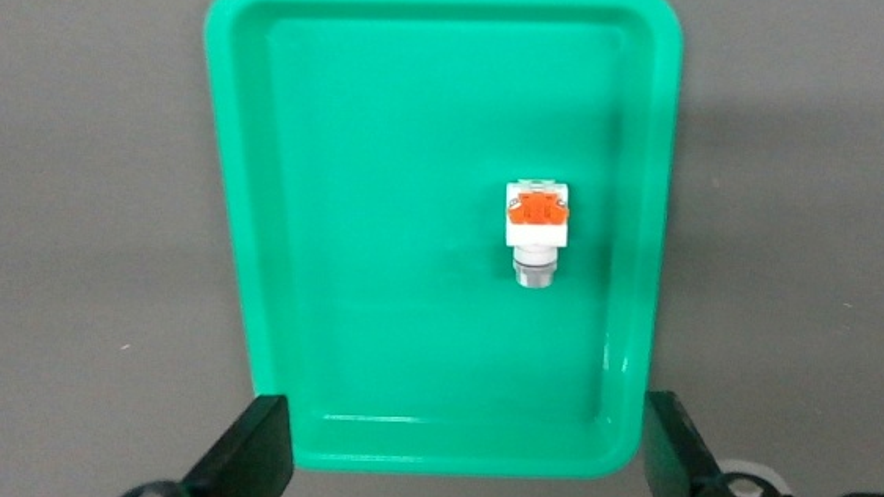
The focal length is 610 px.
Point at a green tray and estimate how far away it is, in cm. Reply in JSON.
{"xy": [383, 103], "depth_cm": 37.4}
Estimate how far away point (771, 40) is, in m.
0.36
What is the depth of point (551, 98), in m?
0.37
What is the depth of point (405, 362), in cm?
43.4
